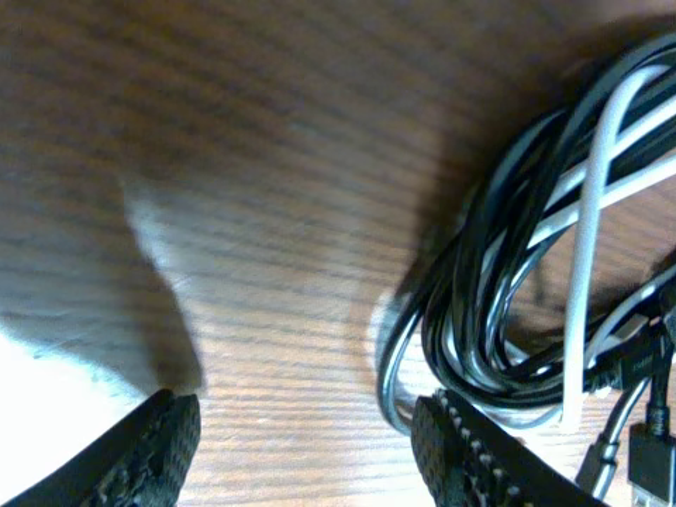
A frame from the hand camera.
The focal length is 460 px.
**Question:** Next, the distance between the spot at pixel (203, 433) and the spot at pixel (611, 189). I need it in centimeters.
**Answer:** approx. 10.8 cm

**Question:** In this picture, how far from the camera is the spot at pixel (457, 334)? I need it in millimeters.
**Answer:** approx. 103 mm

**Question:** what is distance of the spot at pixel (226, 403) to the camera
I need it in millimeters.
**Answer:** approx. 107 mm

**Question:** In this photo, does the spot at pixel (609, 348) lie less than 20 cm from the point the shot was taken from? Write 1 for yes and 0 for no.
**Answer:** 1

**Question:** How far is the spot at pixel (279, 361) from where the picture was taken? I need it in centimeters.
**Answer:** approx. 10.5 cm

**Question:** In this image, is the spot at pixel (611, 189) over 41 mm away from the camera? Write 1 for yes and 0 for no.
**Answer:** 1

